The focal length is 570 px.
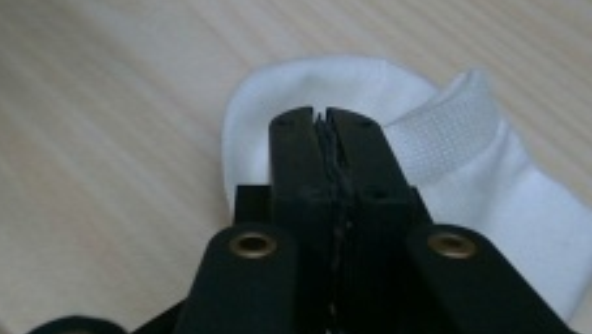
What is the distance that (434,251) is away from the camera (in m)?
0.071

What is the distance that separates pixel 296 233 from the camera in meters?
0.079

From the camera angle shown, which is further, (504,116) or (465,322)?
(504,116)

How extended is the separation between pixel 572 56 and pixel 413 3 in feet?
0.177

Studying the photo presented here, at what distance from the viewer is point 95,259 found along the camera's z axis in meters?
0.142

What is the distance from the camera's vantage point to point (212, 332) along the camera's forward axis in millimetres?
57

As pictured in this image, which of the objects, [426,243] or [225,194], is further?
[225,194]

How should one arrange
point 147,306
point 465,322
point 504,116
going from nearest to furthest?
point 465,322 < point 147,306 < point 504,116

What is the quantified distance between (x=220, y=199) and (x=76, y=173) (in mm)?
39

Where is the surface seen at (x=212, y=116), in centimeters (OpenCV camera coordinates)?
(-2.4, -1.5, 16.1)

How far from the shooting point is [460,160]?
145 mm

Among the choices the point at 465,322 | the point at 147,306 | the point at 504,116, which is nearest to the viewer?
the point at 465,322

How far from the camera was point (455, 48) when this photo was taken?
0.180 m

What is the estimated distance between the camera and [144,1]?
6.78 inches

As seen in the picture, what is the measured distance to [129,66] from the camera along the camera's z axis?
16.3 cm

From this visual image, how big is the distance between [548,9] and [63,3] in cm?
15.9

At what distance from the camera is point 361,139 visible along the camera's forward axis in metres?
0.091

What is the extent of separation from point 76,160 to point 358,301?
3.94 inches

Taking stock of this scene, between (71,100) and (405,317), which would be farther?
(71,100)

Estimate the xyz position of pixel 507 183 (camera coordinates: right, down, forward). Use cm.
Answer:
(5.7, 0.4, 15.7)

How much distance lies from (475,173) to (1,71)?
134mm

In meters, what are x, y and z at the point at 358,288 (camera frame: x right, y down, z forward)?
(0.008, 0.016, 0.079)

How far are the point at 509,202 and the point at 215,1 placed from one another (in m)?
0.105
